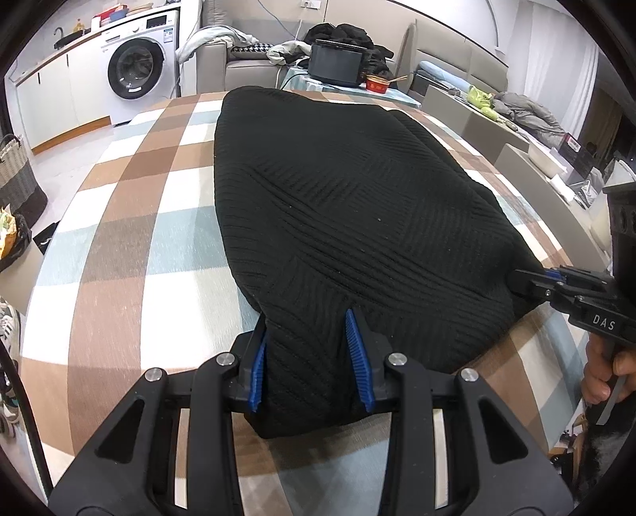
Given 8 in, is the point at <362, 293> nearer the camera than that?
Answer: yep
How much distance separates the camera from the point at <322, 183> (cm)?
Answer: 18.8 cm
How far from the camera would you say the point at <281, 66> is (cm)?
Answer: 138.6 cm
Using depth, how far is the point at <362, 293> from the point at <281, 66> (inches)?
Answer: 72.6 in
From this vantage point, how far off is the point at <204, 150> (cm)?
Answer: 27.0 cm
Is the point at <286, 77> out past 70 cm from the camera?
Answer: yep
